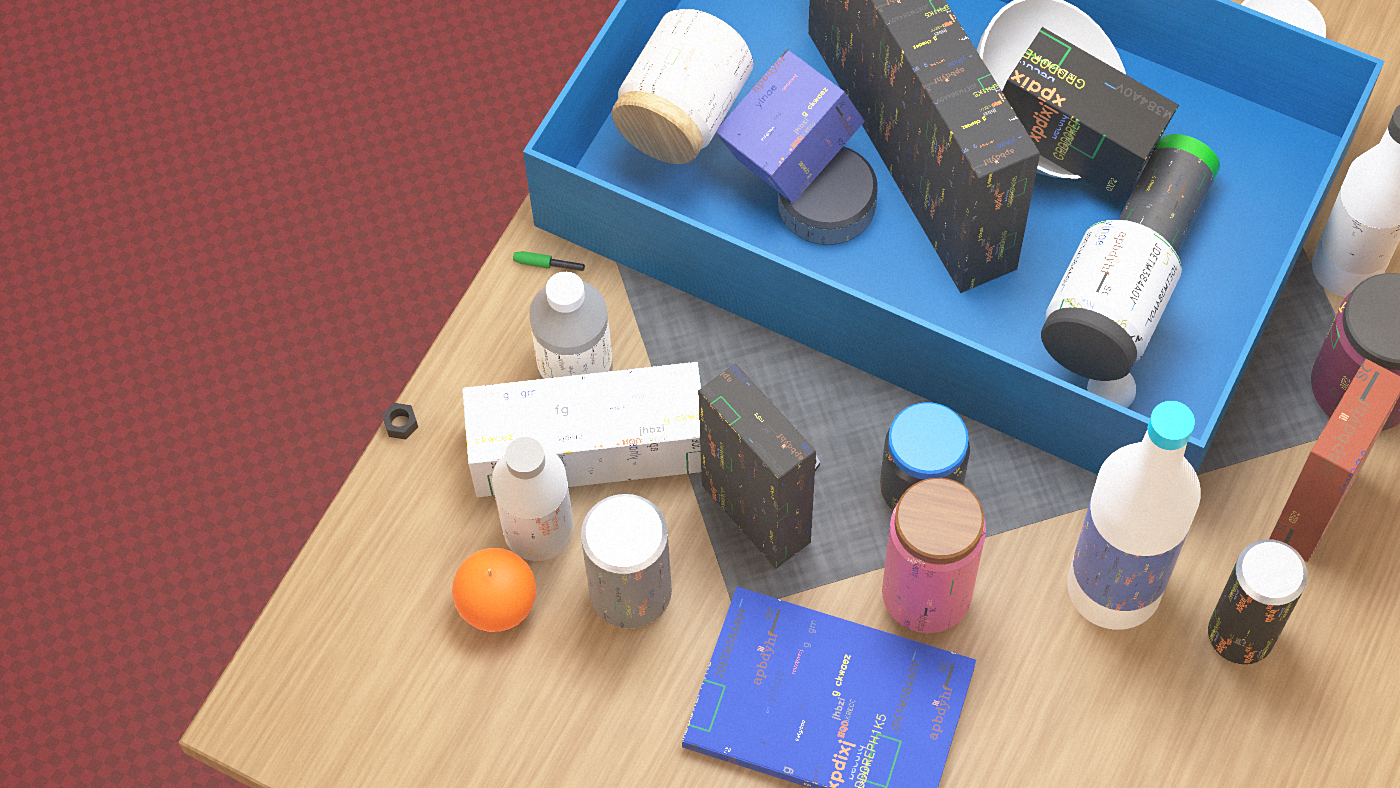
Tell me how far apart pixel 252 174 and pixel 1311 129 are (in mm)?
1369

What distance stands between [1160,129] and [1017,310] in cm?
19.2

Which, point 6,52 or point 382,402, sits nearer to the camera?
point 382,402

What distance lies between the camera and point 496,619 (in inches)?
75.53

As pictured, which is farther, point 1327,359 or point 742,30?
point 742,30

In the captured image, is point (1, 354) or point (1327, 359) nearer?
point (1327, 359)

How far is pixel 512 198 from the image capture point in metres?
2.972

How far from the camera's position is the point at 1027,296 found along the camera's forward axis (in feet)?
6.842

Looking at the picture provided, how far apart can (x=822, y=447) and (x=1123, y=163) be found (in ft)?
1.133

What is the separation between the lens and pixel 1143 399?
2.040 meters

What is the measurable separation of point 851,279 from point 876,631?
0.326m

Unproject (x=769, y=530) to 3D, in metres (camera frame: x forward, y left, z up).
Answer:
(1.927, -0.055, -0.107)

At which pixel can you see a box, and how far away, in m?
(935, 126), 1.972 m

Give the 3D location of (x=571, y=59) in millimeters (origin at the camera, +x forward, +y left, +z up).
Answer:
(3061, 160, 417)

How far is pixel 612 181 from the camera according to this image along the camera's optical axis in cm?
214.4

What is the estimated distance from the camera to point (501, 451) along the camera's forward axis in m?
1.957

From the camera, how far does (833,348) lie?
2050mm

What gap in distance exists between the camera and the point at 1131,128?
2035 mm
